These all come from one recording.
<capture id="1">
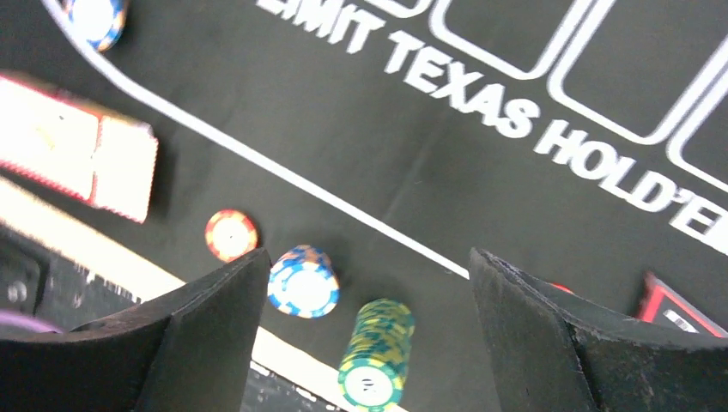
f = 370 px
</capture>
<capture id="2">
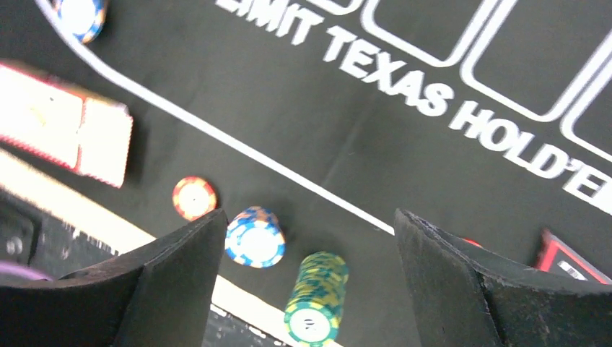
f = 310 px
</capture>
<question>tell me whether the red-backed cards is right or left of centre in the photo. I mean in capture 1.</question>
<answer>left</answer>
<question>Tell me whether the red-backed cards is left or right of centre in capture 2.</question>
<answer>left</answer>
